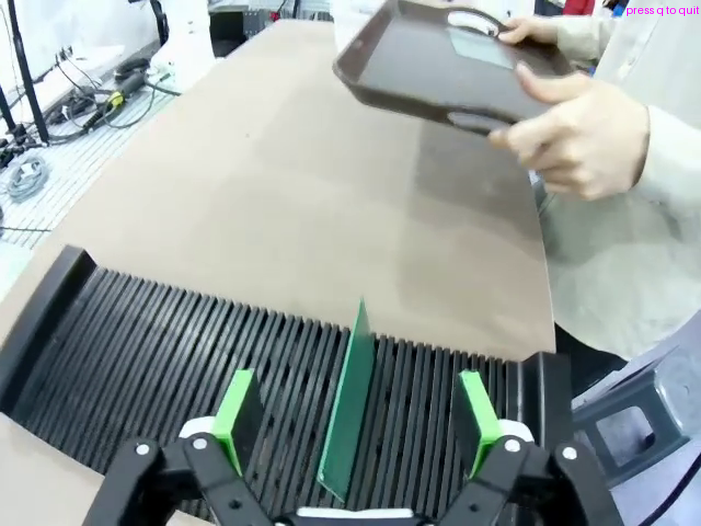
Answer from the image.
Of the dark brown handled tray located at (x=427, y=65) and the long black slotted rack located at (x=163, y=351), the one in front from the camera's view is the long black slotted rack.
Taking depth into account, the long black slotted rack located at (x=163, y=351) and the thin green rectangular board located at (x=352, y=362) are 16.5 cm apart.
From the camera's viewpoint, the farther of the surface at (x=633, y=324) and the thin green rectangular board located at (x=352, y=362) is the surface at (x=633, y=324).
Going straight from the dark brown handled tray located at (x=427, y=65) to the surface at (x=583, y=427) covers 126.1 cm.
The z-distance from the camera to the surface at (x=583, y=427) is 110.5 cm.
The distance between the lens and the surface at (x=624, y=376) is 122.8 cm.
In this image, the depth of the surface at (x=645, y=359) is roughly 127.6 cm.
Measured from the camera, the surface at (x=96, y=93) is 86.6 cm away.
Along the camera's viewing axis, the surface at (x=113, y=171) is 46.6 cm out.
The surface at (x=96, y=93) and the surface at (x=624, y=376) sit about 204.2 cm from each other.
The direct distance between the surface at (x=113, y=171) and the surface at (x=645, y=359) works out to 182.8 cm.
